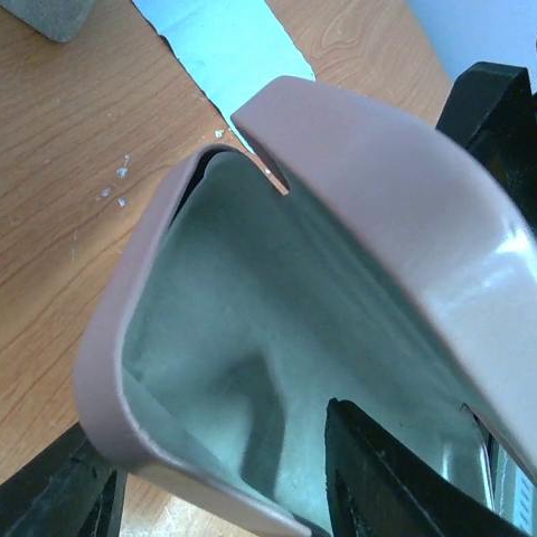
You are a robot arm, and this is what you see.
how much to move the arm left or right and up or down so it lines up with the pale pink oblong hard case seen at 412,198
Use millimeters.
Needs 23 mm to the right and 57 mm up to point at the pale pink oblong hard case seen at 412,198.
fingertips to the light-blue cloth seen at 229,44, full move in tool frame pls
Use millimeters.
The fingertips will meet the light-blue cloth seen at 229,44 after a gripper-frame move of 4 mm to the right, 88 mm up and 275 mm forward.
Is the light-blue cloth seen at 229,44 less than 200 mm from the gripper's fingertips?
no
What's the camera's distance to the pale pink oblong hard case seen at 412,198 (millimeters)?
Close to 55 mm.
